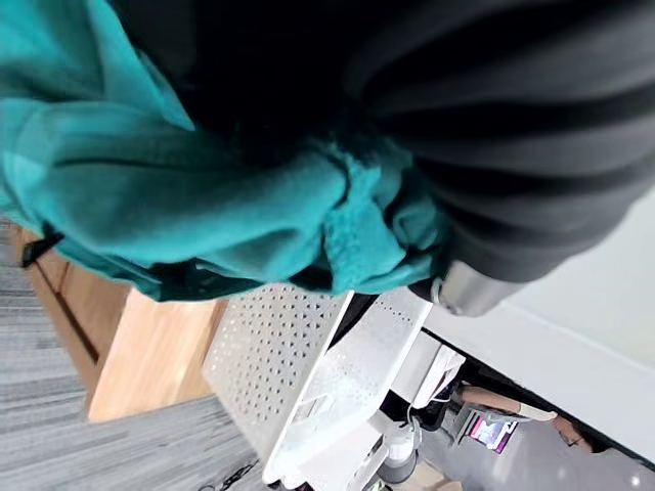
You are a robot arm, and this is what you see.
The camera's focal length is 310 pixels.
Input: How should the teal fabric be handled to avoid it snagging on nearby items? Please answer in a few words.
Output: Lift it clear and move slowly
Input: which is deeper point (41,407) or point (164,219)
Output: Point (41,407) is deeper.
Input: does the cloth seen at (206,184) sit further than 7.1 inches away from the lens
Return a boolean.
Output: False
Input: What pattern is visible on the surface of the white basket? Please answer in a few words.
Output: Rows of small holes
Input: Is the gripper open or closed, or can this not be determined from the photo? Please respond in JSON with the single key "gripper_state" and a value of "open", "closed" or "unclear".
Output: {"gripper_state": "unclear"}
